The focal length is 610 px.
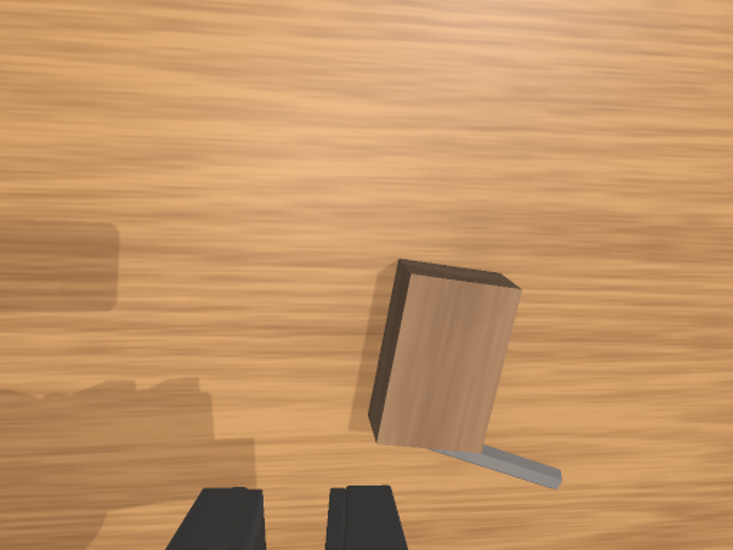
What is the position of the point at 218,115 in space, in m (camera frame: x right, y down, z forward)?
(-0.040, -0.043, 0.165)

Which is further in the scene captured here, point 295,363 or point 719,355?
point 719,355

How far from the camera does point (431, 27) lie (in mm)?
167

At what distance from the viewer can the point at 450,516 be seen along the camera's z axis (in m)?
0.211

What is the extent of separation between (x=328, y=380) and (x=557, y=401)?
7.8 cm

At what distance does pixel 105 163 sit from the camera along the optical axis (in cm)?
16.4

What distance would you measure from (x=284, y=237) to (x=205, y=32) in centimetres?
5.8

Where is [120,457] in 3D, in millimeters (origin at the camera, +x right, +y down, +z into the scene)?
(-76, 56, 188)

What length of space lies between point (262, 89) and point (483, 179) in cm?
6.8

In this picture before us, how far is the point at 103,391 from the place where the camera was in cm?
18.1

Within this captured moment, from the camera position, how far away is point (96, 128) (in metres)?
0.162

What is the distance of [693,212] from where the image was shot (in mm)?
193

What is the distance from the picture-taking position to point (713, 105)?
7.27 inches

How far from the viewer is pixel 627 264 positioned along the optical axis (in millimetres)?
195

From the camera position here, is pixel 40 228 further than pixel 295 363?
No

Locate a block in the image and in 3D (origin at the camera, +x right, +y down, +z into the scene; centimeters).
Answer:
(441,355), at (2.2, 2.3, 17.4)

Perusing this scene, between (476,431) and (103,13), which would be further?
(476,431)

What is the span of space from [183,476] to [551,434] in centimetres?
12.2
